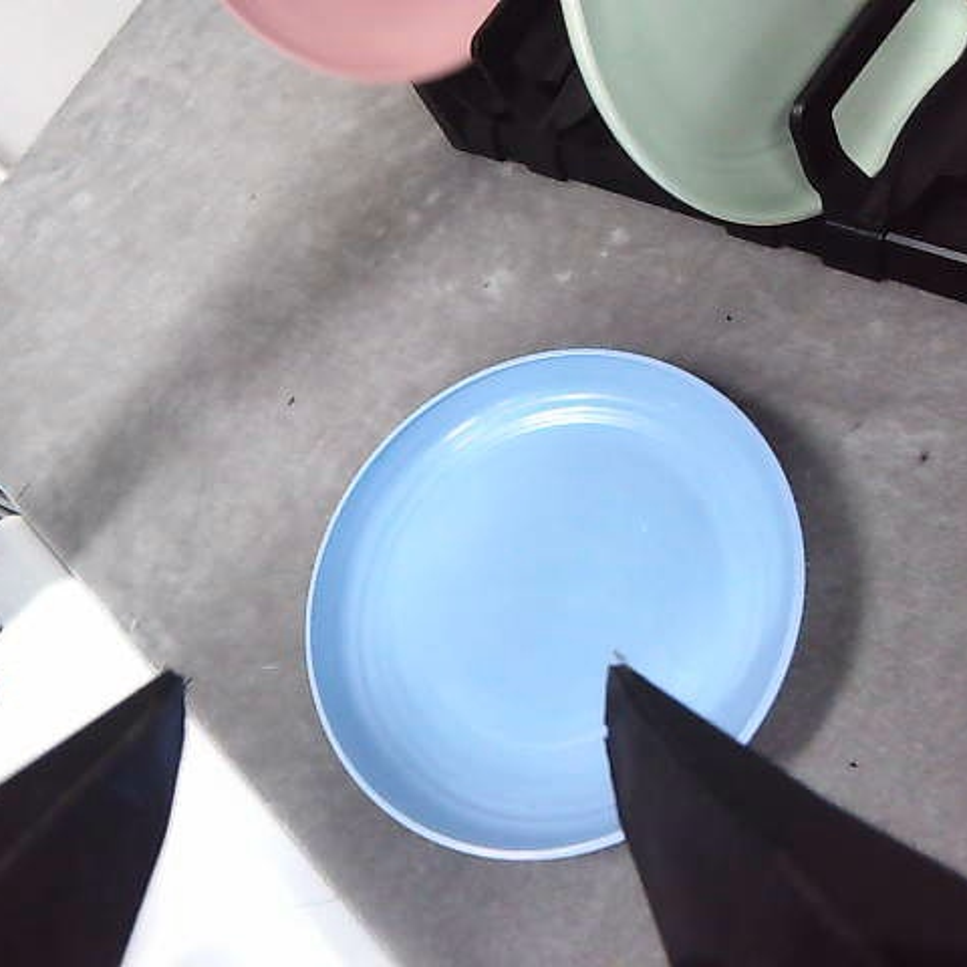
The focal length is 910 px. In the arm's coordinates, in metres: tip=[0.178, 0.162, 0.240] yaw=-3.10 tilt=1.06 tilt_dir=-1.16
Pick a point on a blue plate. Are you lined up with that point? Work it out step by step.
Blue plate: pixel (573, 512)
Spot straight below the gripper: (779, 918)
Gap right in the picture ≈ -0.043 m
Gap up in the picture ≈ 0.150 m
Picture right, in the arm's axes = (cos(yaw), sin(yaw)) = (cos(-3.10), sin(-3.10)) = (-0.999, -0.042)
Picture up, in the arm's axes = (-sin(yaw), cos(yaw)) = (0.042, -0.999)
Move = gap right × picture right + gap up × picture up = -0.043 × (-0.999, -0.042) + 0.150 × (0.042, -0.999) = (0.049, -0.148) m
New position = tip + move = (0.178, 0.162) + (0.049, -0.148) = (0.227, 0.014) m
Distance to move = √(0.049² + (-0.148)²) = 0.156 m
Lined up (within 0.02 m)? 0.156 ≥ 0.02, so no
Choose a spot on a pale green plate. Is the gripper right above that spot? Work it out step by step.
Pale green plate: pixel (694, 81)
Spot straight below the gripper: (779, 918)
Gap right in the picture ≈ 0.049 m, after correcting for the viewing angle (in raw pixels, the point is left of the landing spot)
Gap up in the picture ≈ 0.251 m
Picture right, in the arm's axes = (cos(yaw), sin(yaw)) = (cos(-3.10), sin(-3.10)) = (-0.999, -0.042)
Picture up, in the arm's axes = (-sin(yaw), cos(yaw)) = (0.042, -0.999)
Move = gap right × picture right + gap up × picture up = 0.049 × (-0.999, -0.042) + 0.251 × (0.042, -0.999) = (-0.038, -0.253) m
New position = tip + move = (0.178, 0.162) + (-0.038, -0.253) = (0.140, -0.091) m
Distance to move = √((-0.038)² + (-0.253)²) = 0.256 m
Lined up (within 0.02 m)? 0.256 ≥ 0.02, so no
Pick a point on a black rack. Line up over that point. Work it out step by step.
Black rack: pixel (931, 222)
Spot straight below the gripper: (779, 918)
Gap right in the picture ≈ 0.107 m
Gap up in the picture ≈ 0.221 m
Picture right, in the arm's axes = (cos(yaw), sin(yaw)) = (cos(-3.10), sin(-3.10)) = (-0.999, -0.042)
Picture up, in the arm's axes = (-sin(yaw), cos(yaw)) = (0.042, -0.999)
Move = gap right × picture right + gap up × picture up = 0.107 × (-0.999, -0.042) + 0.221 × (0.042, -0.999) = (-0.098, -0.225) m
New position = tip + move = (0.178, 0.162) + (-0.098, -0.225) = (0.080, -0.063) m
Distance to move = √((-0.098)² + (-0.225)²) = 0.245 m
Lined up to begin with (within 0.02 m)? 0.245 ≥ 0.02, so no
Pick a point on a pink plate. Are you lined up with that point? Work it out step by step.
Pink plate: pixel (381, 41)
Spot straight below the gripper: (779, 918)
Gap right in the picture ≈ -0.074 m
Gap up in the picture ≈ 0.363 m
Picture right, in the arm's axes = (cos(yaw), sin(yaw)) = (cos(-3.10), sin(-3.10)) = (-0.999, -0.042)
Picture up, in the arm's axes = (-sin(yaw), cos(yaw)) = (0.042, -0.999)
Move = gap right × picture right + gap up × picture up = -0.074 × (-0.999, -0.042) + 0.363 × (0.042, -0.999) = (0.089, -0.360) m
New position = tip + move = (0.178, 0.162) + (0.089, -0.360) = (0.267, -0.198) m
Distance to move = √(0.089² + (-0.360)²) = 0.371 m
Lined up (within 0.02 m)? 0.371 ≥ 0.02, so no
